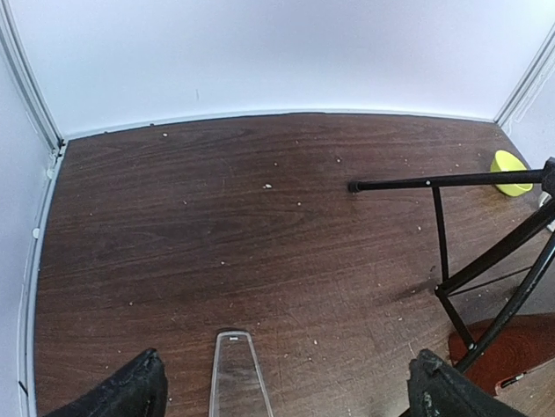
Estimate the distance from the camera to the spot at (405,321). [cm] Leave out the unit.
35.0

The spot at (422,107) vs the spot at (116,251), which is nearer the lens?
spot at (116,251)

How much distance separates the camera from the spot at (462,386)? [cm] Leave out the unit.
6.1

Quick one: depth of the spot at (364,163)? [cm] Leave out the unit.
50.9

